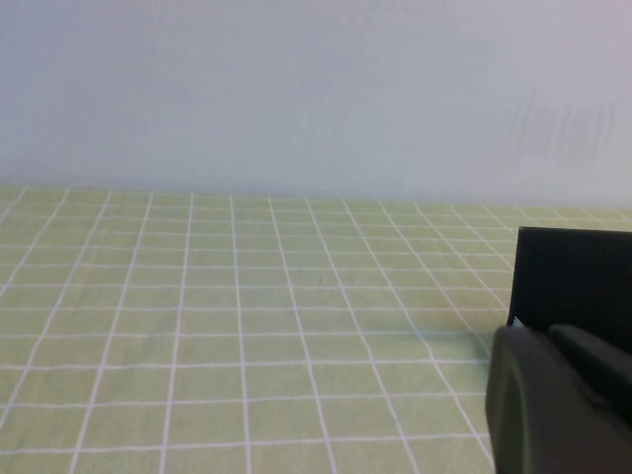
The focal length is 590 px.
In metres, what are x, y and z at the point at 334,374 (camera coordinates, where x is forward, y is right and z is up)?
(0.453, 0.017, -0.099)

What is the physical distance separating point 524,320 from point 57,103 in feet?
1.906

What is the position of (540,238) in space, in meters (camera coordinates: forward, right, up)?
(0.452, 0.172, 0.005)

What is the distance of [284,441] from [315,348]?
11.1cm

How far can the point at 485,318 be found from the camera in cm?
54.7

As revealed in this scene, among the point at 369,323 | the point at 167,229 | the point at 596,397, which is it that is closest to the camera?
the point at 596,397

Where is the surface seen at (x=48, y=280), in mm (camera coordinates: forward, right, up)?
(559, -245, -34)

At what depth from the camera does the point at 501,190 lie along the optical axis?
2.835 feet

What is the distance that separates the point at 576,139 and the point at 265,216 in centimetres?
45.6

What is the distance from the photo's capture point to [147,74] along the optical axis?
2.356ft

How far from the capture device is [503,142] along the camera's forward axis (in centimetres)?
83.0

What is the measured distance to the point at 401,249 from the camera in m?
0.685

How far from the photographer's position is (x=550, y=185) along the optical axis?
87.3 centimetres

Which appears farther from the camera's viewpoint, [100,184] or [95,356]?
[100,184]

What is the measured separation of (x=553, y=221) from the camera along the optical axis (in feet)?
2.626

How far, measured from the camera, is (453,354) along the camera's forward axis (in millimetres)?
491

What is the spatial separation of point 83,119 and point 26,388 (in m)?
0.415

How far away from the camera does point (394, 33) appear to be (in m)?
0.736

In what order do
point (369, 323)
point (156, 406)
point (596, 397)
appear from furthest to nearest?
point (369, 323), point (156, 406), point (596, 397)

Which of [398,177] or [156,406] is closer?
[156,406]

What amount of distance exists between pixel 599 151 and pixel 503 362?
0.859 meters

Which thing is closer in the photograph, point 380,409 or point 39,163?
point 380,409

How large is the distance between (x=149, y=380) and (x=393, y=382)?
17.9 cm
